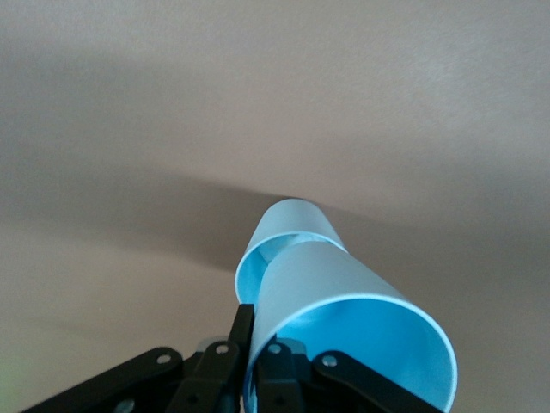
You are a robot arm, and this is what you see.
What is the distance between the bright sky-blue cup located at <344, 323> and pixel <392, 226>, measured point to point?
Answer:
Around 11.6 centimeters
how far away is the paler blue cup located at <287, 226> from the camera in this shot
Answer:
Around 20.3 centimeters
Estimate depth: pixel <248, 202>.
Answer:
Around 27.1 centimeters
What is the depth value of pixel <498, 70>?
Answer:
Around 23.0 centimeters
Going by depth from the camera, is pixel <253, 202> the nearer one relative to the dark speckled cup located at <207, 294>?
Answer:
I don't see a dark speckled cup.
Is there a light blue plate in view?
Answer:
No
